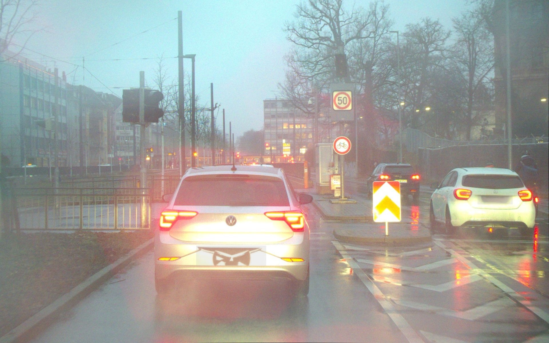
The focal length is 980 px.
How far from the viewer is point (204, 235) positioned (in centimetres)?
991

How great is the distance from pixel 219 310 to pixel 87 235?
9518 millimetres

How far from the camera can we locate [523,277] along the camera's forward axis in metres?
19.4

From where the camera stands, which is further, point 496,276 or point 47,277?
point 496,276

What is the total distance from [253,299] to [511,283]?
35.2ft

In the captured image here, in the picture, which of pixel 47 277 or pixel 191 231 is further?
pixel 47 277

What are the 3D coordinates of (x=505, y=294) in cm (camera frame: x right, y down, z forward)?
(425, 230, 1790)

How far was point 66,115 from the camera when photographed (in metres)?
31.6

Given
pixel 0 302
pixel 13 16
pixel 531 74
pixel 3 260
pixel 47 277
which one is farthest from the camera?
pixel 531 74

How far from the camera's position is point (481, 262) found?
58.9 feet

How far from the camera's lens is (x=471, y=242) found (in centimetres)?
1807

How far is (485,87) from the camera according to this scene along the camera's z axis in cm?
1801

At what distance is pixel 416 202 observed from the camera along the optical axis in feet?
59.9

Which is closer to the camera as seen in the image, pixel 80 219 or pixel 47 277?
pixel 47 277

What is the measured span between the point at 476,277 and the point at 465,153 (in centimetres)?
268

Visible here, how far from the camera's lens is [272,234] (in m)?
9.96

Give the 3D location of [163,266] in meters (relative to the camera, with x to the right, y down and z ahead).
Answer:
(-1.11, 1.00, 9.98)

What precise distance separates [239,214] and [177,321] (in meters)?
1.22

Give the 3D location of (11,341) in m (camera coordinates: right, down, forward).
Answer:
(-2.02, 1.33, 7.58)

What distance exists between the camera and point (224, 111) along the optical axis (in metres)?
10.0

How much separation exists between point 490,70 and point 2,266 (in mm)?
9490

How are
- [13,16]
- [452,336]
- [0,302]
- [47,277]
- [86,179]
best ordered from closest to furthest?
1. [0,302]
2. [47,277]
3. [13,16]
4. [452,336]
5. [86,179]

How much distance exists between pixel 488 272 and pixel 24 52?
9153mm
